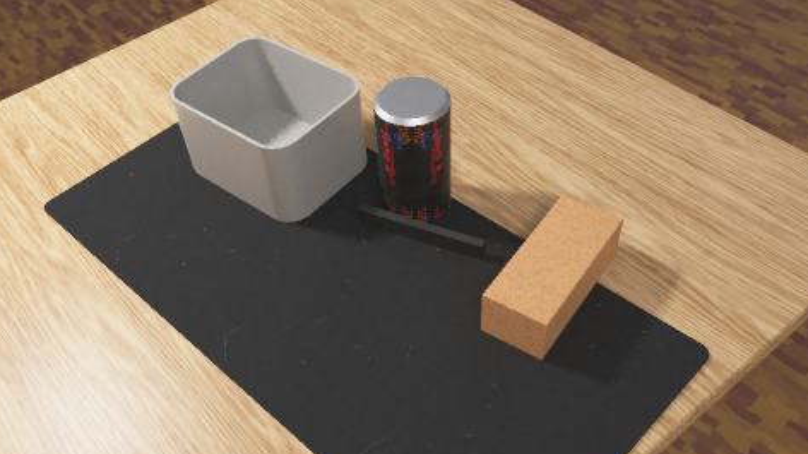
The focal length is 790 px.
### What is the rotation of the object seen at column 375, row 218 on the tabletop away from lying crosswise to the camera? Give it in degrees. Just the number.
25

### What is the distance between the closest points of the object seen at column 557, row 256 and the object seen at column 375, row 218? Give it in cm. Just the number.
4.0

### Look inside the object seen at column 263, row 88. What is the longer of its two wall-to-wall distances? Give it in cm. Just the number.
15.2

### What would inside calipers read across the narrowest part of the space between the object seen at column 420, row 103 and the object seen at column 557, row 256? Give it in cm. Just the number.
9.8

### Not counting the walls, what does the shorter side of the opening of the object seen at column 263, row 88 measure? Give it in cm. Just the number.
11.9

